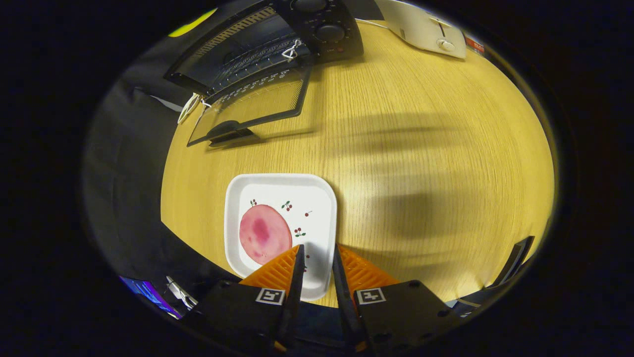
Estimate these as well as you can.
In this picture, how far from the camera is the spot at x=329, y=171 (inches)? It's roughly 6.2 in from the lens.
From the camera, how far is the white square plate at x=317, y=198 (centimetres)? The depth is 15.6 cm.
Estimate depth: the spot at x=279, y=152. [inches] Depth: 7.3 in.
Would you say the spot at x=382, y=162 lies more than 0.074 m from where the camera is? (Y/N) Y
